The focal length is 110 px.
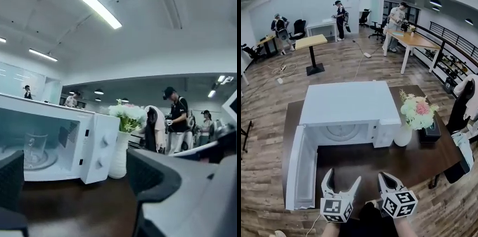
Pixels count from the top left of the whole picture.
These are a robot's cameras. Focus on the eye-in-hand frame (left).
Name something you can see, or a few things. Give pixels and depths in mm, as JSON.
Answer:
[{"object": "cup", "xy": [36, 147], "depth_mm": 272}]

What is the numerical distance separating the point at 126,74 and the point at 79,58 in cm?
309.2

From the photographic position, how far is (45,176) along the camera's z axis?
26.2 centimetres

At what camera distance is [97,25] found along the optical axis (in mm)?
2707

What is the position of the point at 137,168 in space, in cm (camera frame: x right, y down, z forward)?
(2.0, 4.8, 10.7)

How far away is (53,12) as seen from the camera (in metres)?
1.828

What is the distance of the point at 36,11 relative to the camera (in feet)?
5.086

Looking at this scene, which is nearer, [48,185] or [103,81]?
[48,185]

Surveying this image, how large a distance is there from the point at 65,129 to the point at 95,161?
0.180 meters

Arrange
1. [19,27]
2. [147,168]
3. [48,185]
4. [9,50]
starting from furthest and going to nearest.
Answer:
[9,50], [19,27], [48,185], [147,168]

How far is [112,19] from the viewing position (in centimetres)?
161.3

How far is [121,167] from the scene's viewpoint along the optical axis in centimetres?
45.3

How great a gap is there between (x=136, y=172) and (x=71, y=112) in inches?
9.69

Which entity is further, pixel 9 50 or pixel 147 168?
pixel 9 50

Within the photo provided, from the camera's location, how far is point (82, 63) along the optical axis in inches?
175.74

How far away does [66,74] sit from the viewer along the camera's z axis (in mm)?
5081

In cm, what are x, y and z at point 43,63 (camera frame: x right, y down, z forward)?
(-359.7, -276.6, 386.9)

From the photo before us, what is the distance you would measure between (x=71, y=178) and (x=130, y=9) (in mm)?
3423
